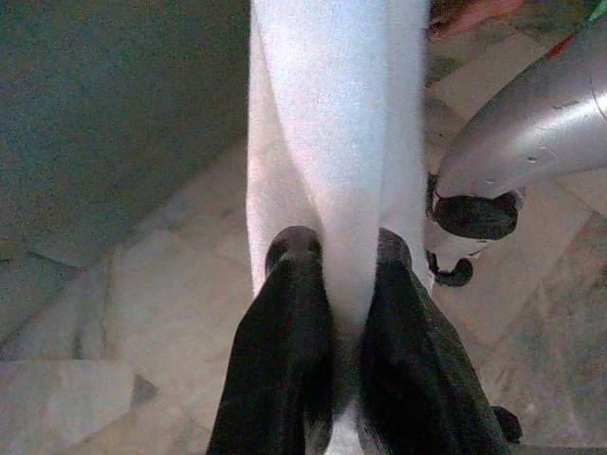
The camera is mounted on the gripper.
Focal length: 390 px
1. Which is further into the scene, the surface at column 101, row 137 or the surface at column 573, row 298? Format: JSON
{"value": "surface at column 573, row 298"}
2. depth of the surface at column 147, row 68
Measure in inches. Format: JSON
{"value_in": 16.7}
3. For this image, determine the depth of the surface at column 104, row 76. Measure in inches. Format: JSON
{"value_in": 15.9}
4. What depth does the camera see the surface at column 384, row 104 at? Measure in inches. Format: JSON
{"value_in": 2.8}
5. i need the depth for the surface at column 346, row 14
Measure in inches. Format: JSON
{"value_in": 2.8}
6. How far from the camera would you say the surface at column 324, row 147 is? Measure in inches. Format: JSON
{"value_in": 2.8}
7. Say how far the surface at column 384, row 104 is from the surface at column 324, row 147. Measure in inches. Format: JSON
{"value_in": 0.5}
